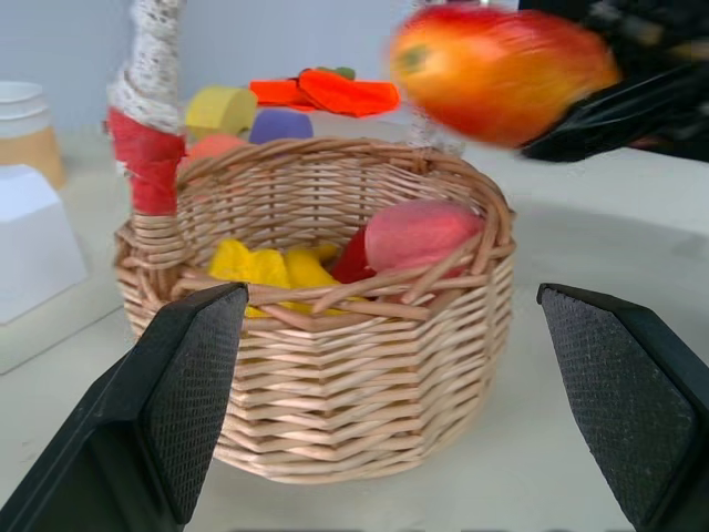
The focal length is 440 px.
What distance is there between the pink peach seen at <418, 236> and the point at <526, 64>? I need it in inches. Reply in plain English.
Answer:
Going straight from the pink peach seen at <418, 236> to the point at <526, 64> covers 3.8 in.
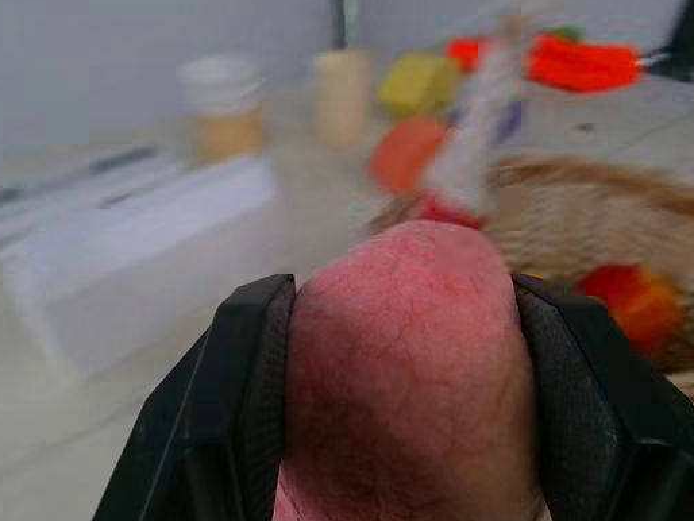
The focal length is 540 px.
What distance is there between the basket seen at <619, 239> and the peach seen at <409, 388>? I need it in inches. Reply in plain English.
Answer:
Going straight from the basket seen at <619, 239> to the peach seen at <409, 388> covers 11.2 in.
